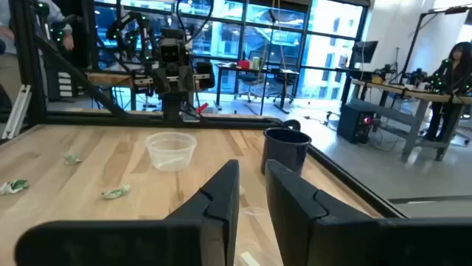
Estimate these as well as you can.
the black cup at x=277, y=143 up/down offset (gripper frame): down 5 inches
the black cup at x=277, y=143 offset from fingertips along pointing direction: 13 inches
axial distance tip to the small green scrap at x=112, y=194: 9 inches
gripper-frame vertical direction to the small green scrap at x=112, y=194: down
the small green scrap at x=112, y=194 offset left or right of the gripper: left 8 inches
